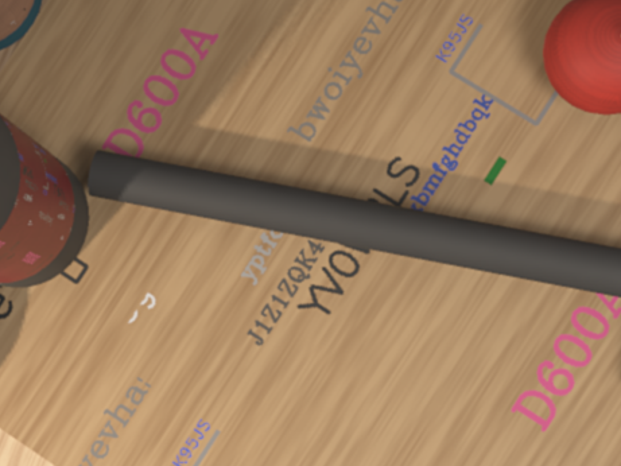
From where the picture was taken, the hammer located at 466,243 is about 59.8 centimetres away.
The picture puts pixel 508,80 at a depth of 63.3 centimetres.
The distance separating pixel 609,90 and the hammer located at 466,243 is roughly 10.1 centimetres.
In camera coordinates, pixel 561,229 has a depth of 62.4 centimetres.
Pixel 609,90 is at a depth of 58.3 centimetres.
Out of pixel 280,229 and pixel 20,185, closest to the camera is pixel 20,185.
